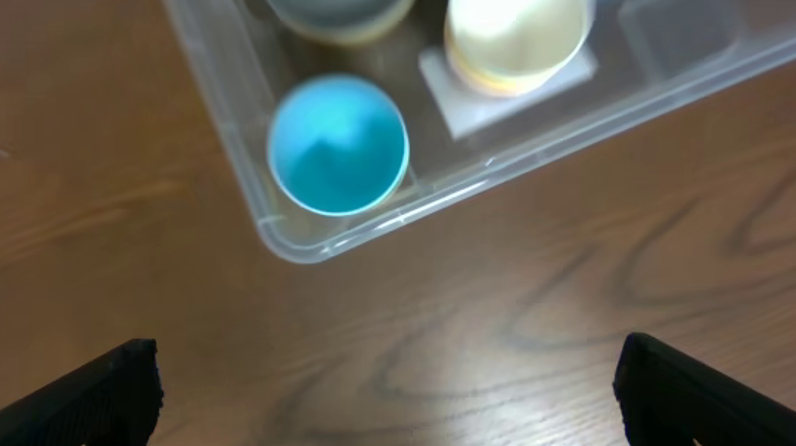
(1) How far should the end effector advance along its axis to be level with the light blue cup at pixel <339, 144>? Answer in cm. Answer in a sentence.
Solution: For the fingertips to be even with the light blue cup at pixel <339, 144>, the arm must advance 22.3cm.
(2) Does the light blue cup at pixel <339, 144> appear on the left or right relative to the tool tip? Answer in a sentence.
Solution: Relative to the gripper, the light blue cup at pixel <339, 144> is on the left.
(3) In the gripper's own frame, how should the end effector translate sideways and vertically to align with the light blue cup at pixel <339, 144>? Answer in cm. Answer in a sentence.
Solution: The in-plane displacement from the gripper axis to the light blue cup at pixel <339, 144> amounts to 2.5cm left and 3.7cm down.
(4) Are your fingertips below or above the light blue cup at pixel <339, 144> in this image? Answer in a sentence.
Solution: In the image, the fingertips are below the light blue cup at pixel <339, 144>.
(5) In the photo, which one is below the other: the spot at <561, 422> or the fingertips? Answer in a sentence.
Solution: In the photo, the spot at <561, 422> is below the fingertips.
